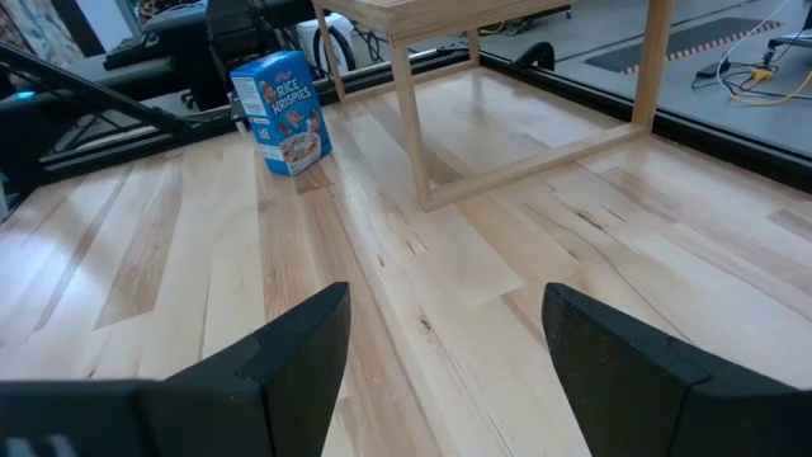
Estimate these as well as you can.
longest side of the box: 5.1 inches
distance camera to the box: 17.1 inches
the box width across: 3.2 inches
